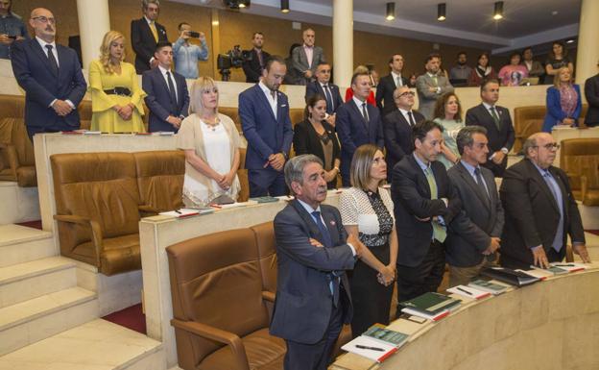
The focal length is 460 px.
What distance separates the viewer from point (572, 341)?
105 inches

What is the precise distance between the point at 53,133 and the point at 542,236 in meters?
3.43

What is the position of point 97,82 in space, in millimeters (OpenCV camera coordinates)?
(-1577, -801, 3572)

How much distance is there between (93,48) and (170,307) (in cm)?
407

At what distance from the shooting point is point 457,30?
38.5 feet

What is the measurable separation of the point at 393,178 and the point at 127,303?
1917mm

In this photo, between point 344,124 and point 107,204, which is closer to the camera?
point 107,204

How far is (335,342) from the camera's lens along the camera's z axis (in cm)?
209

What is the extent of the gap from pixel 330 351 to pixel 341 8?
6.69 metres

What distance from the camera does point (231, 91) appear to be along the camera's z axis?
21.2 ft

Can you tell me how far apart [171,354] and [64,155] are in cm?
159

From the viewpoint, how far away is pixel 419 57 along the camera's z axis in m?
12.7

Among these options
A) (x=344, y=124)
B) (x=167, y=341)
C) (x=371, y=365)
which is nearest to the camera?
(x=371, y=365)

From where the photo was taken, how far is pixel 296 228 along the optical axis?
6.10 ft

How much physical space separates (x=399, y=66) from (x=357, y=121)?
2.04 m

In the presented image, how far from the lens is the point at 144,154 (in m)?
3.54

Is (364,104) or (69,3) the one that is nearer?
(364,104)

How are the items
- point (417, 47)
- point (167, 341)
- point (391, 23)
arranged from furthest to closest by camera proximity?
1. point (417, 47)
2. point (391, 23)
3. point (167, 341)

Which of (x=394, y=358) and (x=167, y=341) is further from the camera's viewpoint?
(x=167, y=341)

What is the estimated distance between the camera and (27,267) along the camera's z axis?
295 centimetres

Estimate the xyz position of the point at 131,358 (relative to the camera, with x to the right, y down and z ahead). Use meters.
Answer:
(-0.83, 0.86, 2.26)

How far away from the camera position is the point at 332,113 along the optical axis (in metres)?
4.73

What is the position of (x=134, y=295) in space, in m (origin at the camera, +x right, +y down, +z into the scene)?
(-1.10, 0.74, 3.07)
